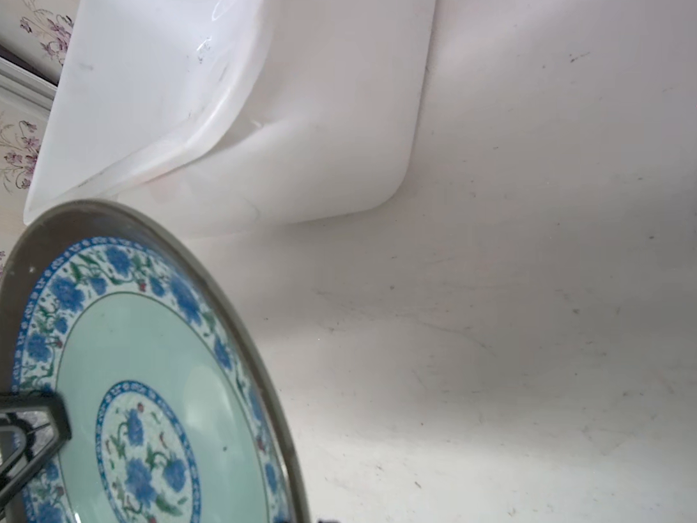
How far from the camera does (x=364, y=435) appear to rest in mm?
260

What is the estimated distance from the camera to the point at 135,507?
0.463 feet

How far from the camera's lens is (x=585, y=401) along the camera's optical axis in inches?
7.71

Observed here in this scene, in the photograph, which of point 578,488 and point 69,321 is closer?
point 69,321

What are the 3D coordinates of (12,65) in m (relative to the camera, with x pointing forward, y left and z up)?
(0.674, 0.557, 0.301)

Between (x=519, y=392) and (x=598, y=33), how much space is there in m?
0.171

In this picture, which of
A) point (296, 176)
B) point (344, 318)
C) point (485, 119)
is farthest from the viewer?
point (344, 318)

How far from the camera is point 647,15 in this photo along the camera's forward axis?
229 mm

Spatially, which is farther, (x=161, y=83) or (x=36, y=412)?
(x=161, y=83)

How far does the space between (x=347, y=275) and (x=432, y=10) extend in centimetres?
16.6

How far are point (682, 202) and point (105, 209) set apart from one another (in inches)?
8.73

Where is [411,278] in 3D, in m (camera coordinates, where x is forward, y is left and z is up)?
(0.269, -0.037, -0.011)

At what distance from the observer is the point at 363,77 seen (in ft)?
0.760

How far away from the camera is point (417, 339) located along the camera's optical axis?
0.256 m

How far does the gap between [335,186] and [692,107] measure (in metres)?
0.164

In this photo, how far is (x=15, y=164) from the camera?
2.217 ft

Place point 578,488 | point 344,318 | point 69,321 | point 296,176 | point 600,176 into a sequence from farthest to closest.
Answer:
point 344,318, point 296,176, point 600,176, point 578,488, point 69,321

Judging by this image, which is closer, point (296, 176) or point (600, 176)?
point (600, 176)

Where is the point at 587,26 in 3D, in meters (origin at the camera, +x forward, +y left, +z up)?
(0.246, -0.119, 0.110)

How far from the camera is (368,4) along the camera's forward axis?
231mm

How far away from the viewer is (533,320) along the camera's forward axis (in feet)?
0.718

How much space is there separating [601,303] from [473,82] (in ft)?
0.475

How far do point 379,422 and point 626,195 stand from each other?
16.2 cm
